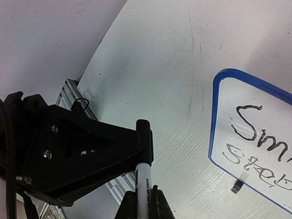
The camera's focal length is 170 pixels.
Which is nearest the camera out of the whiteboard @ [214, 121] and the marker @ [144, 183]?
Answer: The marker, I think.
From the camera's viewpoint, is the point at [95, 173] closer in than the point at [270, 187]? (Y/N)
Answer: Y.
Compute the depth of the point at [132, 140] in camera coordinates.
Answer: That's 4.5 inches.
How far into the scene is the point at [291, 98], counting from the camera?
Answer: Somewhere near 3.3 inches.
Is the point at [94, 45] or the point at [42, 19] the nearer one?
Answer: That would be the point at [42, 19].
depth of the point at [266, 213]
Answer: It's about 8.6 inches away.
what's the real distance the point at [95, 173] to the whiteboard @ [214, 121]
Answer: ~5.2 inches
